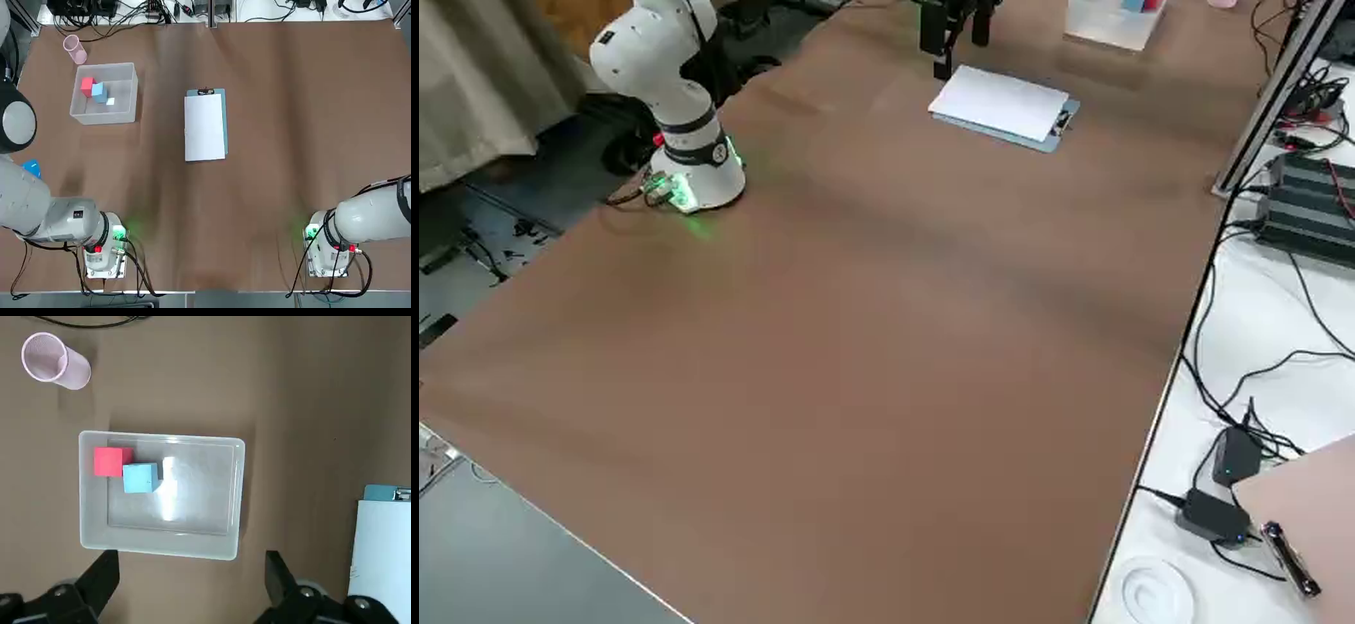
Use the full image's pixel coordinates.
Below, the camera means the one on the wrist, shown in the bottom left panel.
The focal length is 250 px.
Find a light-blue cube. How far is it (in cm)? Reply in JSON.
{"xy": [141, 477], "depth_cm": 52.3}
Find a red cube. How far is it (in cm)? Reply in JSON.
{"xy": [110, 462], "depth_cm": 52.2}
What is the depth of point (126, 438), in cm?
57.2
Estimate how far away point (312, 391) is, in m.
0.540
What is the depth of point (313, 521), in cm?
57.5
